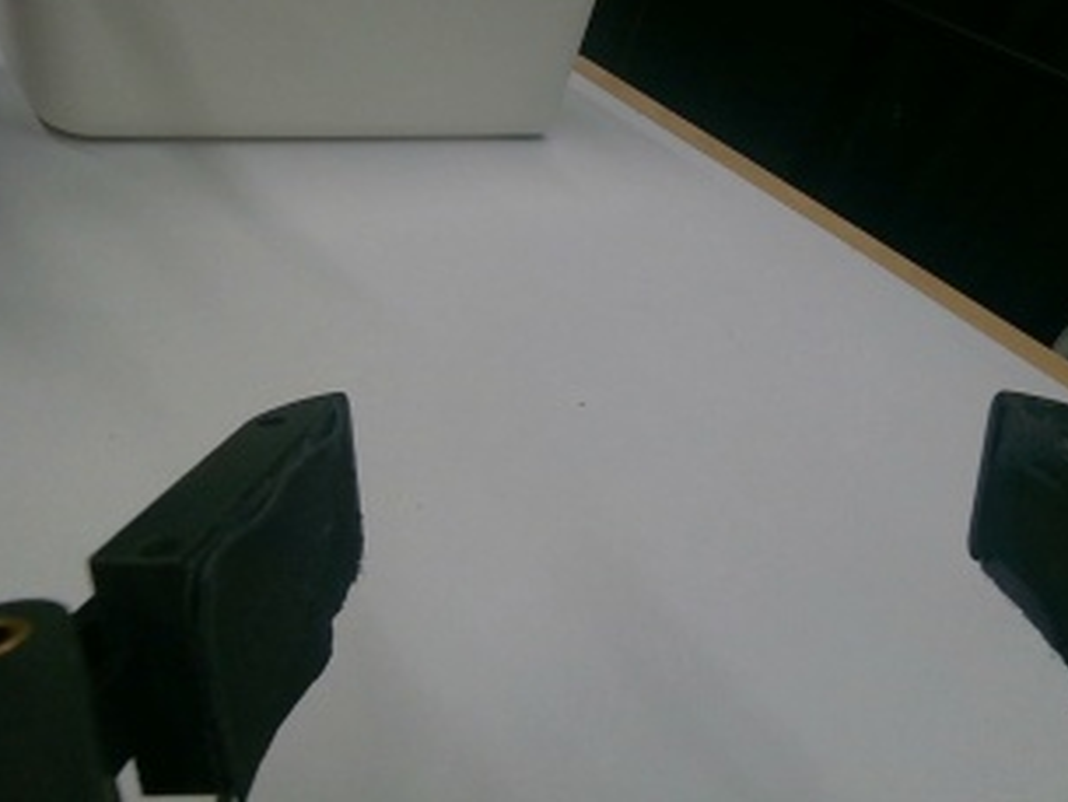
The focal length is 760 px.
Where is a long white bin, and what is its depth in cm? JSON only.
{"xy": [159, 47], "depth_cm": 30.5}
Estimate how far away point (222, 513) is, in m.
0.068
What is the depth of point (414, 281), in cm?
30.4
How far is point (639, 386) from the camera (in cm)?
29.2
